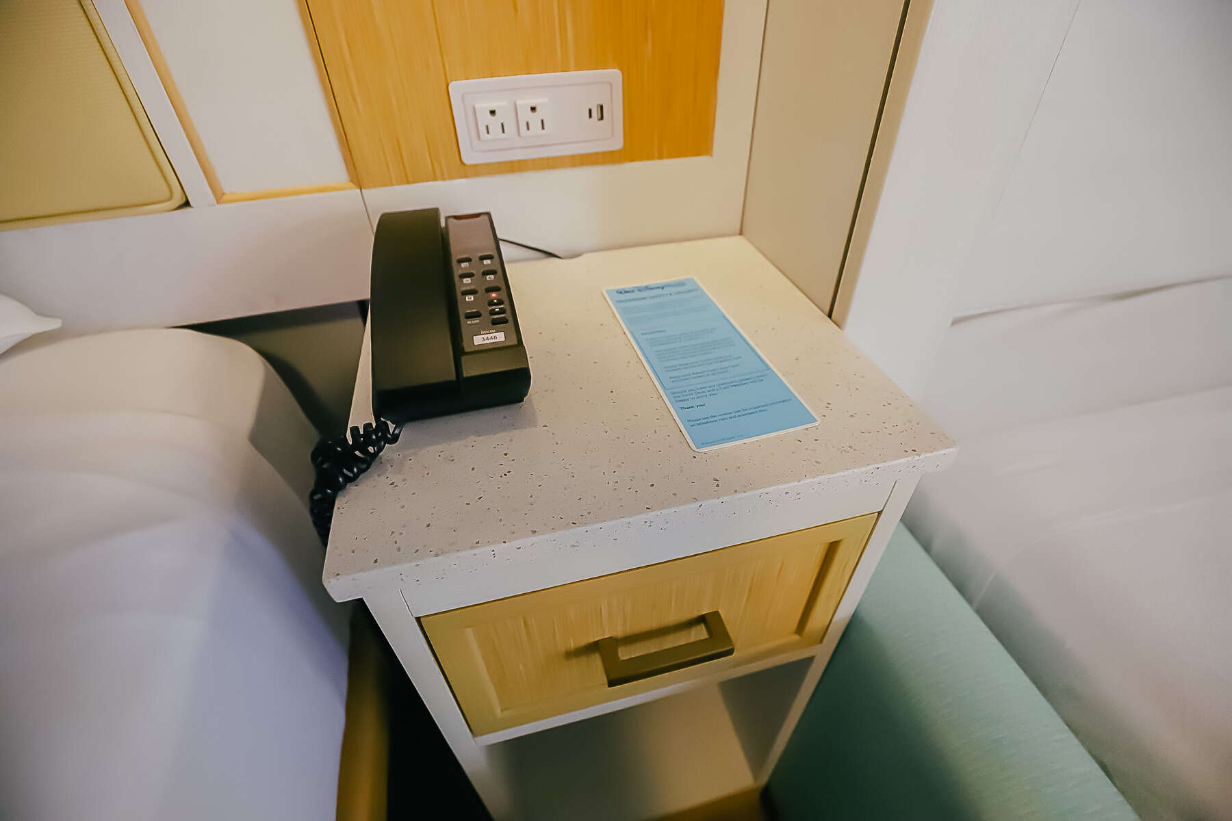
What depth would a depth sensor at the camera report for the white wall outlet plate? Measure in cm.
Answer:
approx. 63.9 cm
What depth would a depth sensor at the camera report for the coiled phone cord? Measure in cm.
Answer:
approx. 45.3 cm
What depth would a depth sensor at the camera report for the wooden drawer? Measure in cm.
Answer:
approx. 54.2 cm
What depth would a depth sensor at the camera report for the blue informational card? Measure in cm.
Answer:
approx. 55.0 cm
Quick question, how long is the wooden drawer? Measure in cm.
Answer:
approx. 33.0 cm
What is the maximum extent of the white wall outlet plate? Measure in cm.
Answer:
approx. 15.7 cm
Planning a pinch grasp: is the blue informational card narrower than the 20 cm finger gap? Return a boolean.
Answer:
true
